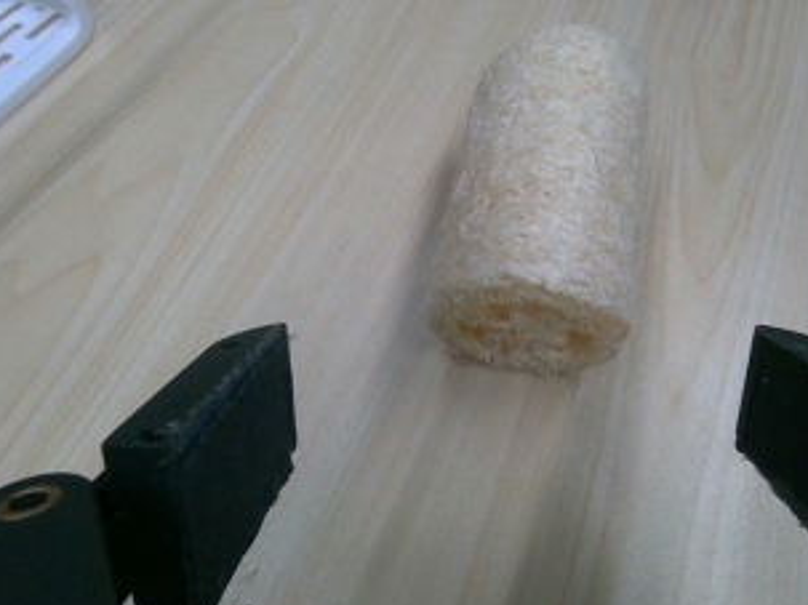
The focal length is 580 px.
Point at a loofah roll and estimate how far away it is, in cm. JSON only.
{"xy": [542, 230], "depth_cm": 11.7}
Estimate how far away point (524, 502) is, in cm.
13.7
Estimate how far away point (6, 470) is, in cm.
13.7
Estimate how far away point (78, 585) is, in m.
0.049
